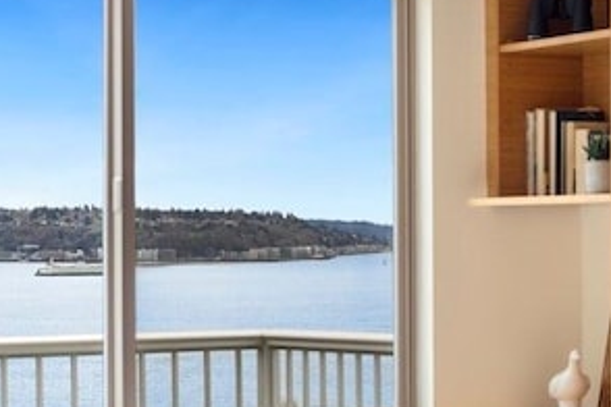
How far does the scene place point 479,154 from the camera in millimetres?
5064

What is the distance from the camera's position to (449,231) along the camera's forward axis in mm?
5010

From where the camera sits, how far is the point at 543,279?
5.15 meters

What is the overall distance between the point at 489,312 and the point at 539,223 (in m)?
0.32

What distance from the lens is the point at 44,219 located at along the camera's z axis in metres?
4.68

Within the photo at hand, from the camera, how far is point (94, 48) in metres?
4.74

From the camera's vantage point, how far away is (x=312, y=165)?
16.4 ft

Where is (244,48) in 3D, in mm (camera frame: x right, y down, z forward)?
(-173, -438, 4919)

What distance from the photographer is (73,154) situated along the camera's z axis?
185 inches

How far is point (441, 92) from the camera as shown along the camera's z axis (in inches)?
197

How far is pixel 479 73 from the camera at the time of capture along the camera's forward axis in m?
5.07

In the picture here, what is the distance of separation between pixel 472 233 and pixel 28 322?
1.31 meters

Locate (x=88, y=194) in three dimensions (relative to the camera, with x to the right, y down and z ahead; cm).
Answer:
(-59, -2, 472)

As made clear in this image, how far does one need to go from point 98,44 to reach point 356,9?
786 millimetres

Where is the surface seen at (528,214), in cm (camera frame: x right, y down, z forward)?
(67, 3, 513)

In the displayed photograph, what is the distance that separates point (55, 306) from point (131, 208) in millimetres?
334

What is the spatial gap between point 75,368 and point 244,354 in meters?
0.48

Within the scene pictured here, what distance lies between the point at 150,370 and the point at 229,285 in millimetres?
336
